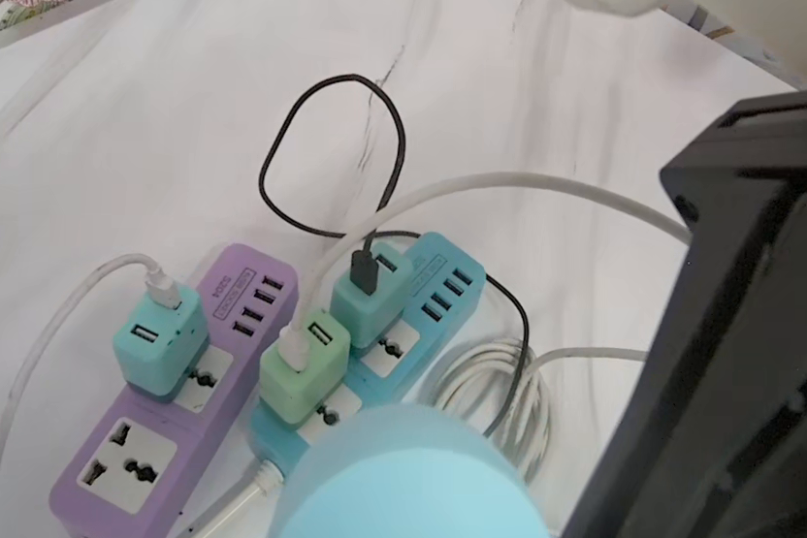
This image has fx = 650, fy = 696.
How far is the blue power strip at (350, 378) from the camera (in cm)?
36.1
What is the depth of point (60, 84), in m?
0.49
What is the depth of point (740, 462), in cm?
9.5
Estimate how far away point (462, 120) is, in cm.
51.8
